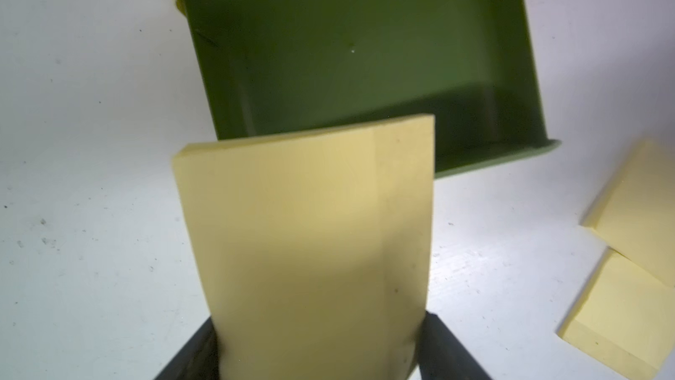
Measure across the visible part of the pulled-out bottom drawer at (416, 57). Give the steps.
True size ≈ 20.0 cm
Edges: (210, 106), (529, 31)
Apparent size = √((529 - 210)² + (106 - 31)²) = 328 px
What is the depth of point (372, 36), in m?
0.21
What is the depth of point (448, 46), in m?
0.21
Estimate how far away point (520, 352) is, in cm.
22.9
